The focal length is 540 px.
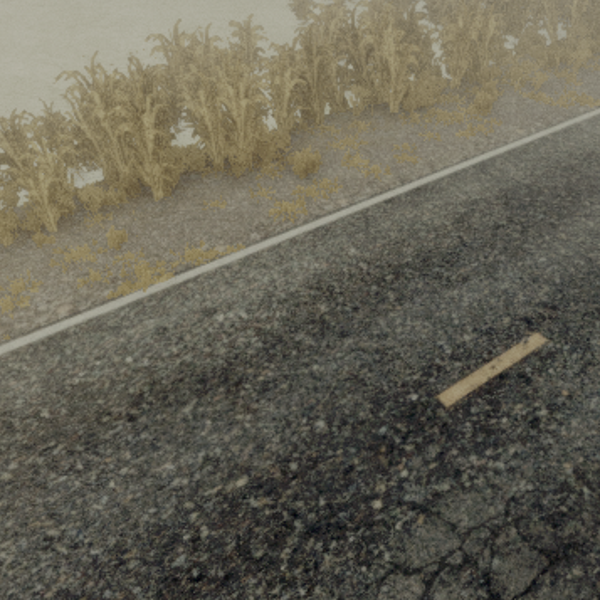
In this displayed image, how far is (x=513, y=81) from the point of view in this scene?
41.4 feet

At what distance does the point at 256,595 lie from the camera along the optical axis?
4.77 meters

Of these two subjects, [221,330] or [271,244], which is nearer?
[221,330]

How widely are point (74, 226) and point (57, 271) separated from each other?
1.08 meters

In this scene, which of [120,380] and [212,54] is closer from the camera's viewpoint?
[120,380]

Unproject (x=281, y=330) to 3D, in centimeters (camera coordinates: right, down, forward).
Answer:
(-22, 37, 691)

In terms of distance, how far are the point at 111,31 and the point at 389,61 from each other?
10483 millimetres

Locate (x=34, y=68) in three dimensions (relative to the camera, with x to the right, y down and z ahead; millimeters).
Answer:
(-7289, -6425, 14950)

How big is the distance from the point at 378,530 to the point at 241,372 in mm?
2349

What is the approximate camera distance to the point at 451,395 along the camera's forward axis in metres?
6.15

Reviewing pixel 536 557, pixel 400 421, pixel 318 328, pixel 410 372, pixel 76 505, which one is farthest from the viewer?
pixel 318 328

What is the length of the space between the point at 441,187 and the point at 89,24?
14.0m

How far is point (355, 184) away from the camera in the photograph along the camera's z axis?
9.66m

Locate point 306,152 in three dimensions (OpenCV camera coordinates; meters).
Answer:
(0.14, -2.69, 9.64)

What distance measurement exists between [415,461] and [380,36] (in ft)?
29.8

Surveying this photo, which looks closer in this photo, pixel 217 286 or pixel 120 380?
pixel 120 380

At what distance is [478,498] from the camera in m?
5.34

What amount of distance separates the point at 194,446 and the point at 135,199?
5.13 metres

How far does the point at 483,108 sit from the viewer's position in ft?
38.5

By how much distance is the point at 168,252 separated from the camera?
27.4 ft

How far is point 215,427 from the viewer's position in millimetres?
5918

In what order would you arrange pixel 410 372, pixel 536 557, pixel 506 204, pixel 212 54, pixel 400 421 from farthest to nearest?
pixel 212 54, pixel 506 204, pixel 410 372, pixel 400 421, pixel 536 557

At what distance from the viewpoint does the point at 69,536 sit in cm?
514
